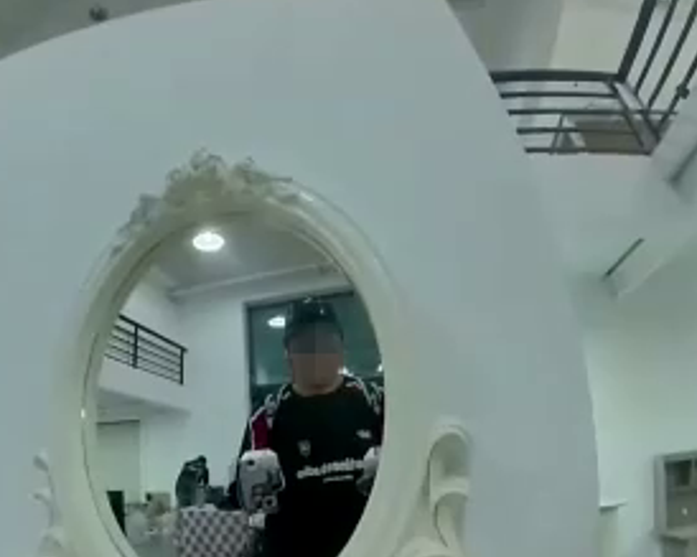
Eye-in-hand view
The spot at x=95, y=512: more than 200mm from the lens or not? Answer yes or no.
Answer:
yes
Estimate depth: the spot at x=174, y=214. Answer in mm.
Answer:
563mm
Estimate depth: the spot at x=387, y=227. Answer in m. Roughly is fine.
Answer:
0.53m
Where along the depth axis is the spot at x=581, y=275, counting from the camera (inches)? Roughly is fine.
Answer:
130in
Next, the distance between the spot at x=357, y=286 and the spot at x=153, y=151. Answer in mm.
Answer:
445mm
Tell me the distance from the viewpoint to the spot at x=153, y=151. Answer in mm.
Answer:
645mm
